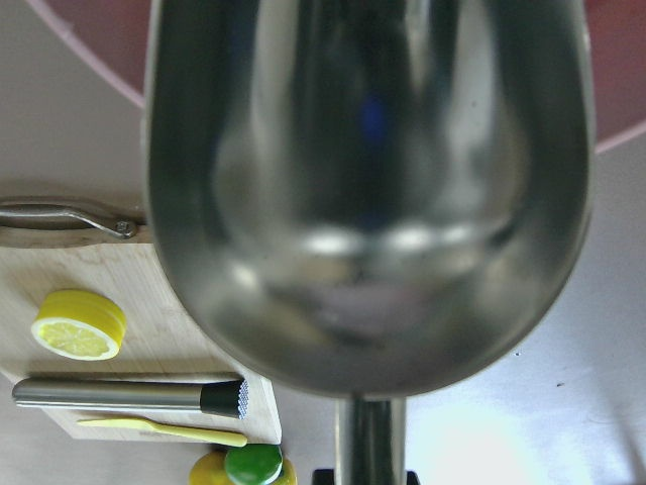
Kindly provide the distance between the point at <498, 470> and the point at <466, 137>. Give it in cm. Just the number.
61.1
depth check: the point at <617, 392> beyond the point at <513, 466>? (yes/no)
no
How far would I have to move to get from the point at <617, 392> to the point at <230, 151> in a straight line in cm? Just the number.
46.7
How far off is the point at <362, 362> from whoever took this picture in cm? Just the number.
12.0
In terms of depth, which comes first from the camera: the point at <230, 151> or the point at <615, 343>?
point at <230, 151>
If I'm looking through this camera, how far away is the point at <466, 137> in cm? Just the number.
12.2
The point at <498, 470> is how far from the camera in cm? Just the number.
60.4
